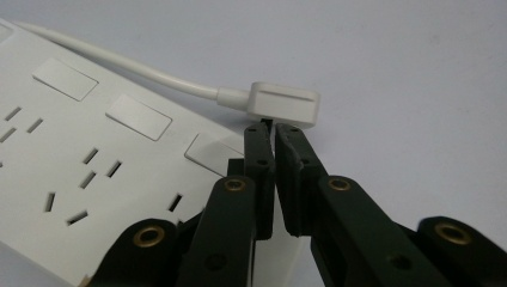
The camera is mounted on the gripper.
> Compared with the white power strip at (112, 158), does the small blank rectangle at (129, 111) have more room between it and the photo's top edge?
no
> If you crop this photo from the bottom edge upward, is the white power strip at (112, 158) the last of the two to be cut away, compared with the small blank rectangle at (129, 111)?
no
